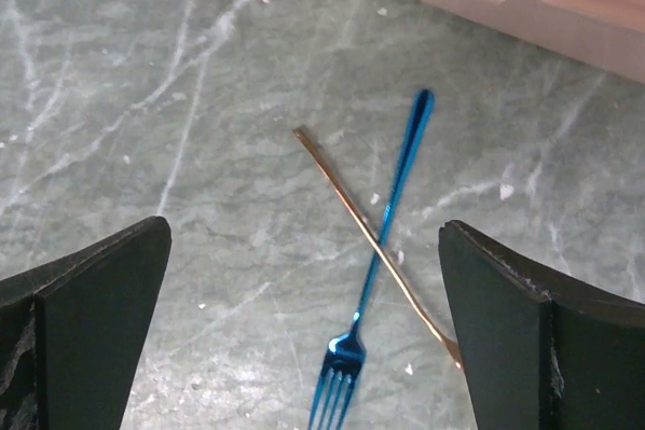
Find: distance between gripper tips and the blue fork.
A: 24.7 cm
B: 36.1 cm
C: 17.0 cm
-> C
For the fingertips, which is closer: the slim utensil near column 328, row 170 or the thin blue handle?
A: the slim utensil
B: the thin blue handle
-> A
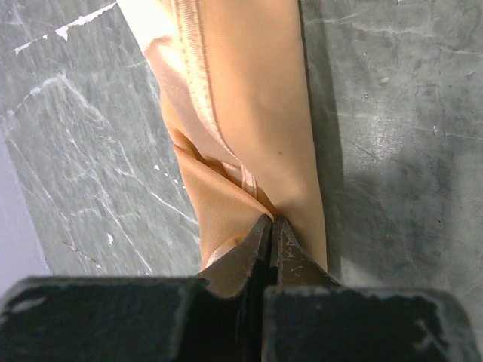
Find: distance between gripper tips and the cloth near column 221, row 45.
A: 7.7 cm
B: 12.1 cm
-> A
